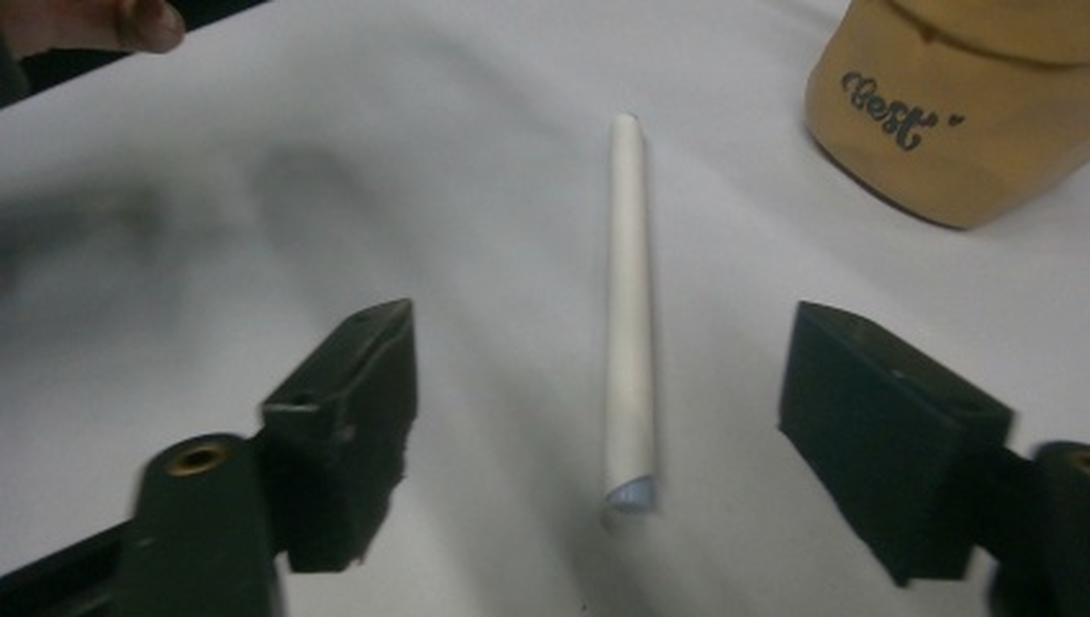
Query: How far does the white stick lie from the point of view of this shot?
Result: 6.4 inches
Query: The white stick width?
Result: 0.5 inches
